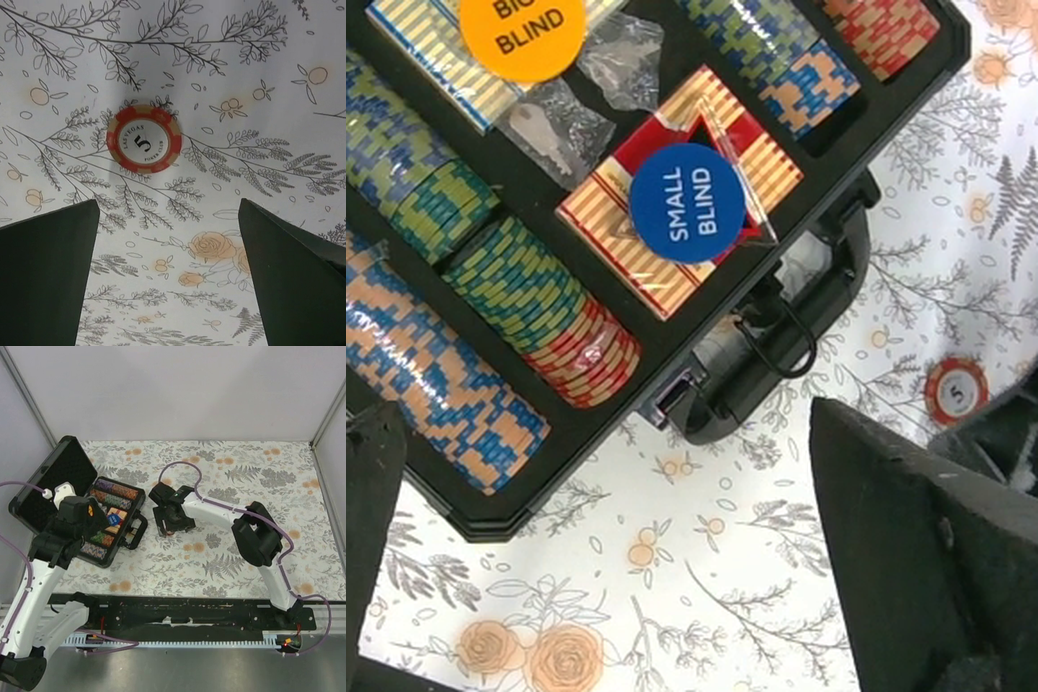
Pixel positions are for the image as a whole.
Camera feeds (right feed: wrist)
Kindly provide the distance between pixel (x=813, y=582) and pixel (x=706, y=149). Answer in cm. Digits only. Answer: 24.1
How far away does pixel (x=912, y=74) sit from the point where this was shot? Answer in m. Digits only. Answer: 0.336
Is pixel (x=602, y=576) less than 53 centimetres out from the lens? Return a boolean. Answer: true
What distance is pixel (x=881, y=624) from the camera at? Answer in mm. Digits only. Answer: 115
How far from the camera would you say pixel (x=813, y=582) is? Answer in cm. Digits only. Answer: 39.1
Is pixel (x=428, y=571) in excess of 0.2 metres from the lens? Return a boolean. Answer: true
